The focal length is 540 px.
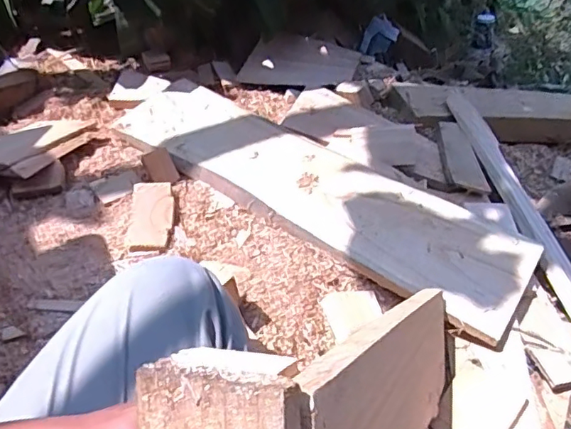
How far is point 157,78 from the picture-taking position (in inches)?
40.24

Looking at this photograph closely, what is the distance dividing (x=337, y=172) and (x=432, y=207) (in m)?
0.149

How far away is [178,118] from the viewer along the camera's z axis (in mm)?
889

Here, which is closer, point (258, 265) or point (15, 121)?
point (258, 265)

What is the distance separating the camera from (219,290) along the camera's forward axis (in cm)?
46.3

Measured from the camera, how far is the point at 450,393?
658mm

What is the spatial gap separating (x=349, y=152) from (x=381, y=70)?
0.372m

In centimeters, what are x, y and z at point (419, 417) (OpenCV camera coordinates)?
(13.2, 19.9, 52.7)

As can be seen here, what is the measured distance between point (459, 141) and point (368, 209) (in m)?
0.257

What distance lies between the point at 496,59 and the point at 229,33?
60.0 centimetres

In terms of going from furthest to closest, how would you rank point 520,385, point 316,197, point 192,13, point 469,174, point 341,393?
point 192,13 → point 469,174 → point 316,197 → point 520,385 → point 341,393

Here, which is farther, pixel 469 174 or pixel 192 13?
pixel 192 13

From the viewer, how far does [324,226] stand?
74.8cm

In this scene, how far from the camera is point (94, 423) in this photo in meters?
0.339

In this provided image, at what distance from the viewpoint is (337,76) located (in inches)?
42.68

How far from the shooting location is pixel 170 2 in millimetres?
1026

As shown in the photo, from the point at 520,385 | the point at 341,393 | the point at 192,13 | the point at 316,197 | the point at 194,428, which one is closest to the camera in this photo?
the point at 194,428

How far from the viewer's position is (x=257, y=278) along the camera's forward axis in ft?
2.310

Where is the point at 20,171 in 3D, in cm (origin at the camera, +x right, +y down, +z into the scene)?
(-36.8, -6.0, 74.4)

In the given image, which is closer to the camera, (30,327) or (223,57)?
(30,327)

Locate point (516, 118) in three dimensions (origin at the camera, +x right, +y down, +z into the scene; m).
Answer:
(0.447, -0.186, 1.039)

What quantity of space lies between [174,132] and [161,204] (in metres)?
0.167

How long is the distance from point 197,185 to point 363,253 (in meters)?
0.273
